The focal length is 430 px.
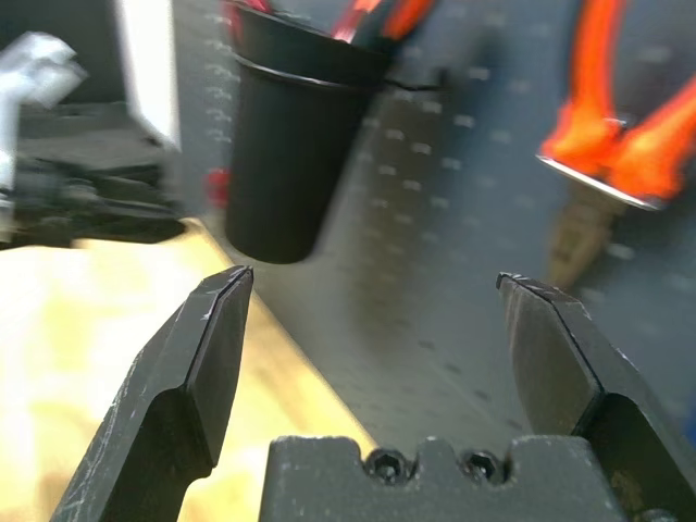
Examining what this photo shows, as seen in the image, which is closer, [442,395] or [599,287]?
[599,287]

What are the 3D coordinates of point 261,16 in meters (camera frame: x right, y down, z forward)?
(-0.034, -0.102, 0.179)

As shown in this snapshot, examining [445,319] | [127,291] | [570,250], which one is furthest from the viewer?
[127,291]

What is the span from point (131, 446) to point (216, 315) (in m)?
0.04

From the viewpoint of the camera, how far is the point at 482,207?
23.5 cm

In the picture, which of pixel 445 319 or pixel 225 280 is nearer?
pixel 225 280

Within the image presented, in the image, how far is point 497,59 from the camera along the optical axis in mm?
210

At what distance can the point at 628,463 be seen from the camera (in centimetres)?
7.5

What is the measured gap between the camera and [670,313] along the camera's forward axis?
17.4 centimetres

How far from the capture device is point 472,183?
23.7 centimetres

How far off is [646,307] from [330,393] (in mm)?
291

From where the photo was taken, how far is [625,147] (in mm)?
151

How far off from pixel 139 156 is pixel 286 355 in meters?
0.66

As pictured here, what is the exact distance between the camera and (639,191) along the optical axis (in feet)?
0.50

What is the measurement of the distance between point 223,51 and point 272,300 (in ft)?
0.87

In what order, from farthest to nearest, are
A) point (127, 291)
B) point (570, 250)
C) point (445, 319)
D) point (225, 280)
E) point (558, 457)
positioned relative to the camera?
point (127, 291)
point (445, 319)
point (570, 250)
point (225, 280)
point (558, 457)

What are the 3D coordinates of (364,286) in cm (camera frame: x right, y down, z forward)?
(1.7, 2.1, 33.7)

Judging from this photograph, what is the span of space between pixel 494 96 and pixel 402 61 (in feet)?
0.22

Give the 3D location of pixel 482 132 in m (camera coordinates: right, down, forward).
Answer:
(0.073, -0.067, 0.225)

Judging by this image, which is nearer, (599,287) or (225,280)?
(225,280)

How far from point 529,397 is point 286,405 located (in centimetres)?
32.1

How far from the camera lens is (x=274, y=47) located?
184 mm

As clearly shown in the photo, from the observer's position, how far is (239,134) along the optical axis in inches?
8.46
